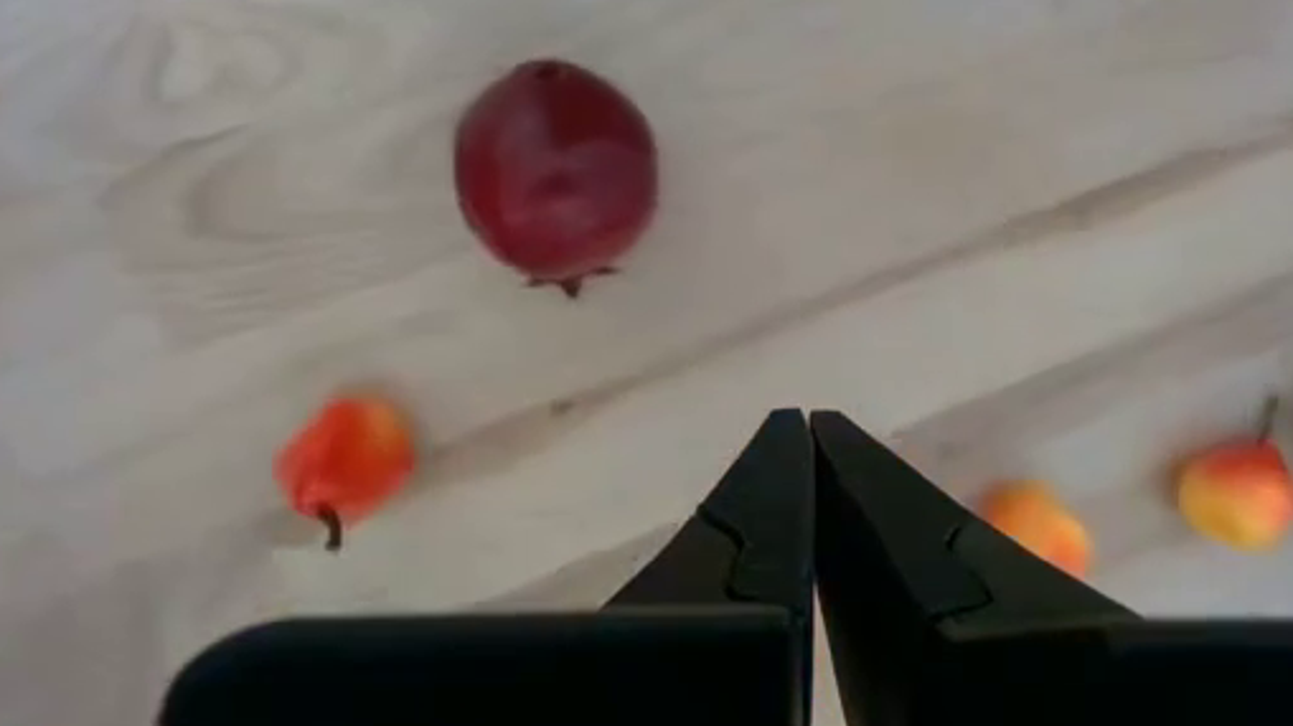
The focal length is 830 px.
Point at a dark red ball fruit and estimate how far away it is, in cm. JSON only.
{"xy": [552, 145], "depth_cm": 17.0}
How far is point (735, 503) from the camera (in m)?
0.077
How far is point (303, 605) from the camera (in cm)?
22.3
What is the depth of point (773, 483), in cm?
8.2
